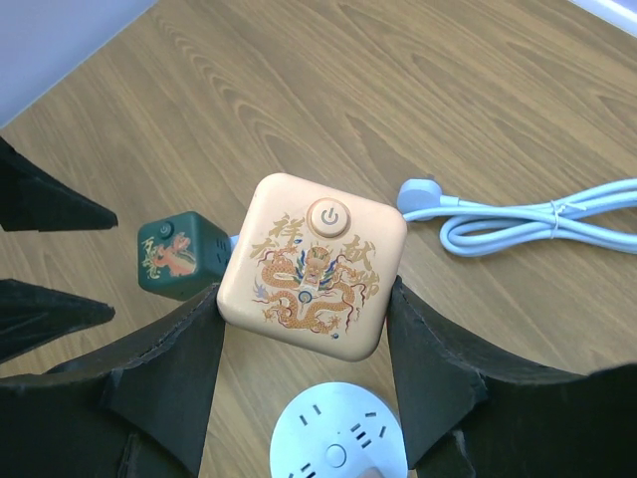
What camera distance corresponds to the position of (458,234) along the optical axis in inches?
12.59

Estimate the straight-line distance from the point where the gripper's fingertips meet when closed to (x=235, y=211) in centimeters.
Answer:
27.2

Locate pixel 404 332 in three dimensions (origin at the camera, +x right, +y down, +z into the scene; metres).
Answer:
(0.025, 0.027, 0.117)

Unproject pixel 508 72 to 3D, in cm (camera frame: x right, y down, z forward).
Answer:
(17.9, -16.2, 37.2)

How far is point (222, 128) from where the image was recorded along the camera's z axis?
1.454ft

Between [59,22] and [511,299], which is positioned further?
[59,22]

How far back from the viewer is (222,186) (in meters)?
0.417

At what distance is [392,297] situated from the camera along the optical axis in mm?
133

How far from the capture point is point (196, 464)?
111 millimetres

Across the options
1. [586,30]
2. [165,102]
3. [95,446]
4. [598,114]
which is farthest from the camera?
[165,102]

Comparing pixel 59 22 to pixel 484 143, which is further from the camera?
pixel 59 22

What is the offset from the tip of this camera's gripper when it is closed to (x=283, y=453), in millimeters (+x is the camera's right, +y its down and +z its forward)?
(-22, 137, 138)

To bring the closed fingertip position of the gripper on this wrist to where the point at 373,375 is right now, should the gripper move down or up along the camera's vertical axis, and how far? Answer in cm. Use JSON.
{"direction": "down", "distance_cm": 8.9}

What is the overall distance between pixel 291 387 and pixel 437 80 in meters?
0.323

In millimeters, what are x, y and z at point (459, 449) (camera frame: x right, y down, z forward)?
(26, 38, 72)

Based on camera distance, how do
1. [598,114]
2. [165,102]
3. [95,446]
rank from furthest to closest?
1. [165,102]
2. [598,114]
3. [95,446]

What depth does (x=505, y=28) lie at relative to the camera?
1.273 ft

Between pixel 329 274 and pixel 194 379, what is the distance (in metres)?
0.052

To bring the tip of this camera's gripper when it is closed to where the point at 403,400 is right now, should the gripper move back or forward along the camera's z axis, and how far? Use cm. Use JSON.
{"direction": "back", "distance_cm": 3.0}

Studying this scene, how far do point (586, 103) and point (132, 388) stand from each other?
409 mm

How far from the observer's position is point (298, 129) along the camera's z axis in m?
0.415

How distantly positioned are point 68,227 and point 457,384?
12.57 inches

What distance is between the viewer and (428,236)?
0.342 meters

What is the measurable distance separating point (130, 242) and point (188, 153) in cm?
11.7

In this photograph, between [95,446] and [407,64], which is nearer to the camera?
[95,446]

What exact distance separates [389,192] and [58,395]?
0.334 metres

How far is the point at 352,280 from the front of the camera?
0.131 metres
